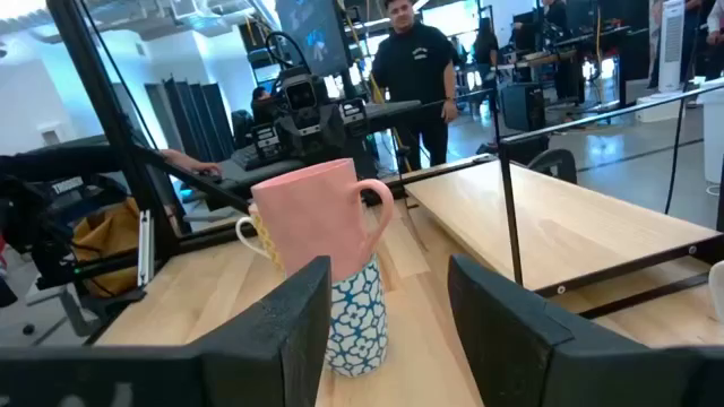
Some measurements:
Seen from the camera, the surface at 18,40 lies at a depth of 3.71 meters.
The camera is separated from the surface at 164,83 by 4.40 meters.
Of the surface at 139,352 and the surface at 609,201, the more distant from the viewpoint is the surface at 609,201.
Of the surface at 674,213 and the surface at 208,33, the one nearer the lens is the surface at 674,213.
The estimated depth of the surface at 459,192 from the camera is 0.58 meters.
